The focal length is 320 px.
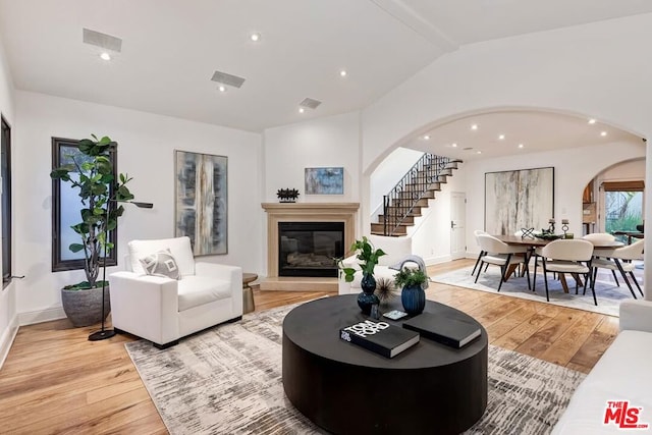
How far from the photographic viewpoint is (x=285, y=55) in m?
3.73

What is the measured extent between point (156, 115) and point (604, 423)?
524cm

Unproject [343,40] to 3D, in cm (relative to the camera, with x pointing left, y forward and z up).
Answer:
(-20, 363, 198)

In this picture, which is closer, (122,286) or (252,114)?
(122,286)

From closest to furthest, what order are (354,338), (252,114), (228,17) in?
1. (354,338)
2. (228,17)
3. (252,114)

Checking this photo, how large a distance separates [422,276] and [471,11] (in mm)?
2877

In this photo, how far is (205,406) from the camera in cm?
210

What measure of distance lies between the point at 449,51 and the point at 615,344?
3738 mm

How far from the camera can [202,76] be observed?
12.6 feet

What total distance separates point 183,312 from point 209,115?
300 cm

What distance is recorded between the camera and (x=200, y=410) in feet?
6.77

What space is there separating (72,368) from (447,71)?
513 cm

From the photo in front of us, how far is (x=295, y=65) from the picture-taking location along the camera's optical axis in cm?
395

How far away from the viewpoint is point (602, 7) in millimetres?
3074

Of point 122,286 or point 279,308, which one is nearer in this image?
point 122,286

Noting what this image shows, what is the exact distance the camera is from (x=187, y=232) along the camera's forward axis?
488cm

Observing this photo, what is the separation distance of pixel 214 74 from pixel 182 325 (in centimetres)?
282

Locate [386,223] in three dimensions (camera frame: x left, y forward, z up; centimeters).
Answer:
(-144, 770, -14)

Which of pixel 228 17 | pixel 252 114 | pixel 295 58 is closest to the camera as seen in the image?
pixel 228 17

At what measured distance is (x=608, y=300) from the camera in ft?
15.0

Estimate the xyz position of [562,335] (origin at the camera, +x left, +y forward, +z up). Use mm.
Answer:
(-2410, 3307, -1202)

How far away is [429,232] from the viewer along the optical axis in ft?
25.6
